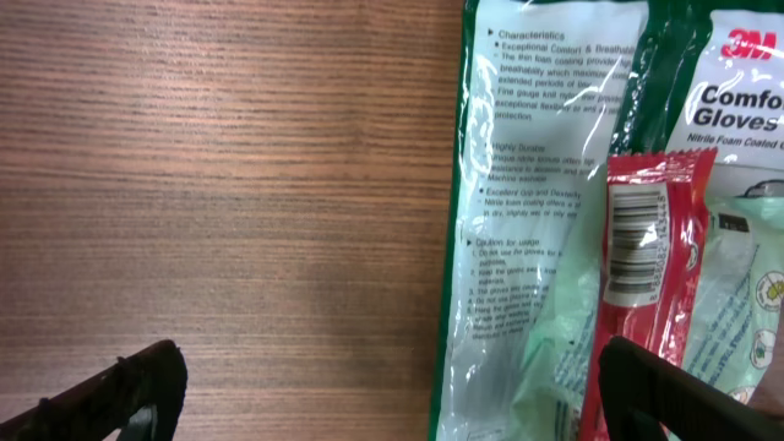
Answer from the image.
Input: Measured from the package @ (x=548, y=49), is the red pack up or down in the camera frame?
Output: down
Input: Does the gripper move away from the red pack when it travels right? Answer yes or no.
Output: no
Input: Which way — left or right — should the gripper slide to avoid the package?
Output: left
